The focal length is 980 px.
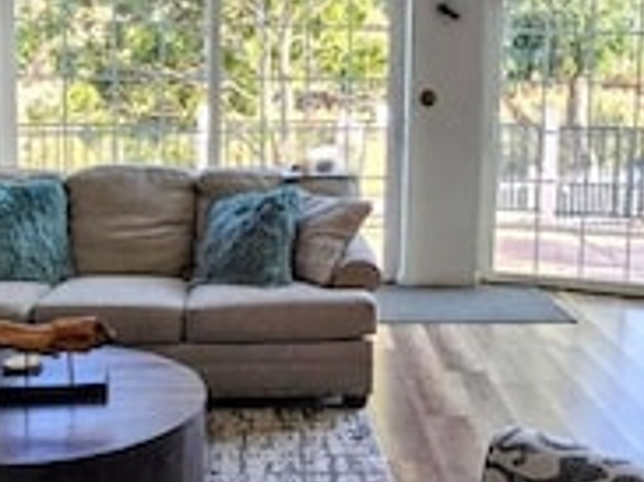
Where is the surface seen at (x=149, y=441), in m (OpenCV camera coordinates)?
(-0.44, 0.50, 2.51)

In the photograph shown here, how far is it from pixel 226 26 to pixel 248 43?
5.9 inches

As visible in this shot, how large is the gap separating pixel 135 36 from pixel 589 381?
9.41 feet

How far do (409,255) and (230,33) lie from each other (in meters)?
1.66

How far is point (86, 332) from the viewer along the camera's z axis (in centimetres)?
282

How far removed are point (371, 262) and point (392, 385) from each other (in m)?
0.56

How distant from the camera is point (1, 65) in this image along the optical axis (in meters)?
4.96

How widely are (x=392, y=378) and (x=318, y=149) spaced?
1.80m

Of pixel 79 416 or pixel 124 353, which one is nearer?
pixel 79 416

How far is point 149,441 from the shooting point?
251cm

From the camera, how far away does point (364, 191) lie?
583cm

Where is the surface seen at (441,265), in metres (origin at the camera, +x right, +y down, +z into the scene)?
(0.71, 0.14, 5.85)

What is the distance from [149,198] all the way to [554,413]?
6.35ft

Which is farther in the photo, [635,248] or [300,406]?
[635,248]

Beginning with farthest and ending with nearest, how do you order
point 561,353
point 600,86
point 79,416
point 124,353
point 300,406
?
point 600,86 > point 561,353 > point 300,406 > point 124,353 > point 79,416

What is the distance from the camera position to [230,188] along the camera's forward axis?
4391mm

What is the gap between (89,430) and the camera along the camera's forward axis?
256 centimetres

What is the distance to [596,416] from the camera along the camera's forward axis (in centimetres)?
384

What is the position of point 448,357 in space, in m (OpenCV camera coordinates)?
(0.58, 0.53, 4.58)

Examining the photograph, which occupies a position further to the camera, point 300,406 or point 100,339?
point 300,406

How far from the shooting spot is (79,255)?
14.0 ft

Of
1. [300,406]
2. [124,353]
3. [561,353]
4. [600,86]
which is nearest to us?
[124,353]

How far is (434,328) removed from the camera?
502 centimetres
